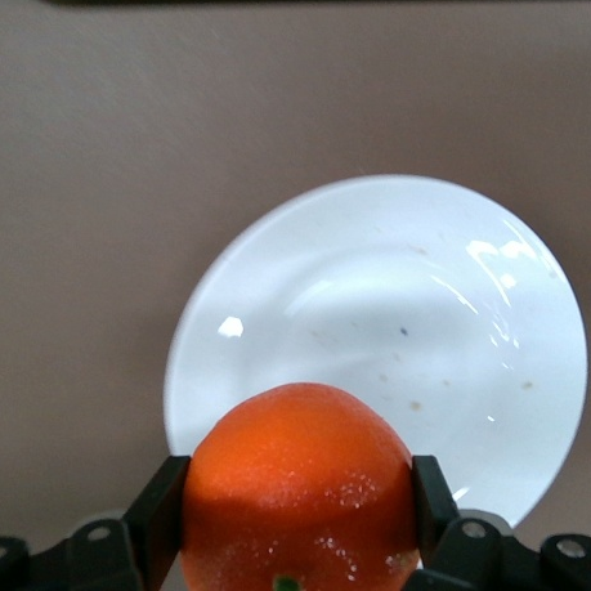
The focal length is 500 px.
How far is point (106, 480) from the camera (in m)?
0.27
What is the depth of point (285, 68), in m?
0.26
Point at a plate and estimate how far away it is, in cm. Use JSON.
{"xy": [395, 289], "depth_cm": 27.2}
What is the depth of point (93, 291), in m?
0.26
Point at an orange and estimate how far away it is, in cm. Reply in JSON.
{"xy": [298, 500], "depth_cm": 12.6}
